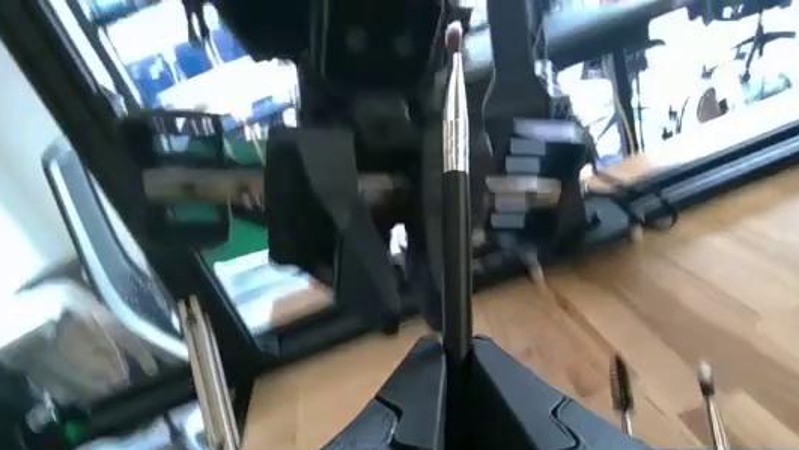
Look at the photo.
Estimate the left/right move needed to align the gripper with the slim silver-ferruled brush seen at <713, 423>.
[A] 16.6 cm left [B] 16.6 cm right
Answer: [B] 16.6 cm right
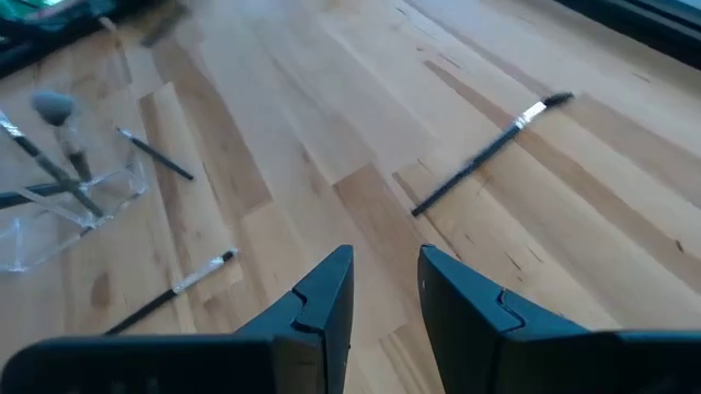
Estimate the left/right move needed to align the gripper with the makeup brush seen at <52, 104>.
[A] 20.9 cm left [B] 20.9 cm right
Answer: [A] 20.9 cm left
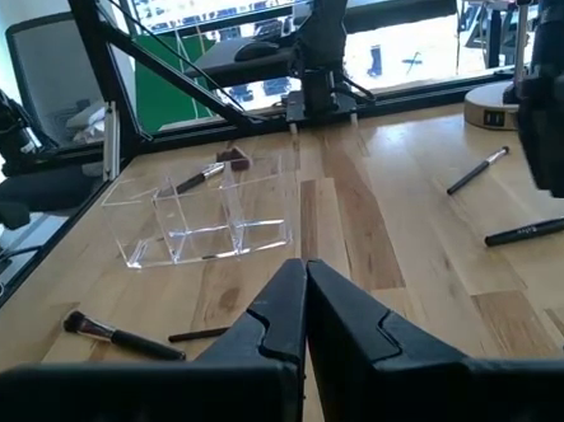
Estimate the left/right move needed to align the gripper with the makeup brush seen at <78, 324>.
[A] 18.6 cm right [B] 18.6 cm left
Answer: [B] 18.6 cm left
